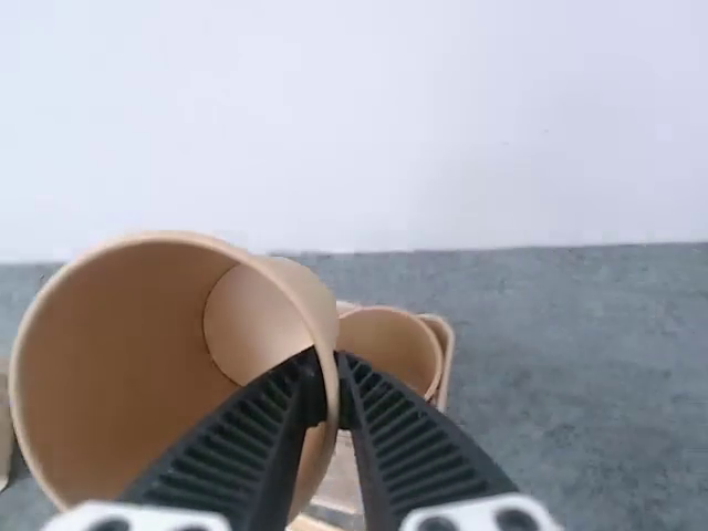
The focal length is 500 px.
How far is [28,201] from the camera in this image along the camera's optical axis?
1.909 feet

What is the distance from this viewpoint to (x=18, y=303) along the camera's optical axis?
0.59m

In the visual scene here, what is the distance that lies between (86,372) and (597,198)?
46.8 centimetres

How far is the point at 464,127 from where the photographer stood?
1.465 ft

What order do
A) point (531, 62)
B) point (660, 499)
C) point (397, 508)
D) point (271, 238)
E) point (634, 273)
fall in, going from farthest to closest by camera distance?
point (271, 238), point (634, 273), point (531, 62), point (660, 499), point (397, 508)

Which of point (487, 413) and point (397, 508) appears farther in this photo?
point (487, 413)

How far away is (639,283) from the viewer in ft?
1.52

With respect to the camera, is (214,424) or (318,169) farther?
(318,169)

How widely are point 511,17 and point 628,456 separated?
0.34 metres

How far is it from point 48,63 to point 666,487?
1.942 ft

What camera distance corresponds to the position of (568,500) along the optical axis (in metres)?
0.35

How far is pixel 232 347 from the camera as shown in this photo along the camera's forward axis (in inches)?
7.68

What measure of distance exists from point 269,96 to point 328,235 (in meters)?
0.17

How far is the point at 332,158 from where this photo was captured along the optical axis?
488 mm

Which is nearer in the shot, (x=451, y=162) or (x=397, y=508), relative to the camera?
(x=397, y=508)

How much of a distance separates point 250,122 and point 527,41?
0.25 m

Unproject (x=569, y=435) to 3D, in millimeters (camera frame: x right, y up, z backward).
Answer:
(166, -132, -380)

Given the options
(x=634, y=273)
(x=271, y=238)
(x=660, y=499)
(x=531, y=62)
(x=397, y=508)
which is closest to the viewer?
(x=397, y=508)

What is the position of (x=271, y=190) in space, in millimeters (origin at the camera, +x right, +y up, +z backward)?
(-82, 73, -527)

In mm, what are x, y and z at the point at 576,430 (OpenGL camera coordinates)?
(172, -129, -381)

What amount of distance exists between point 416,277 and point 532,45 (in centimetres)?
22.8

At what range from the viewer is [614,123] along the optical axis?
1.394ft

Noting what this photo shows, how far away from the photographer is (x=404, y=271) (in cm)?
51.3
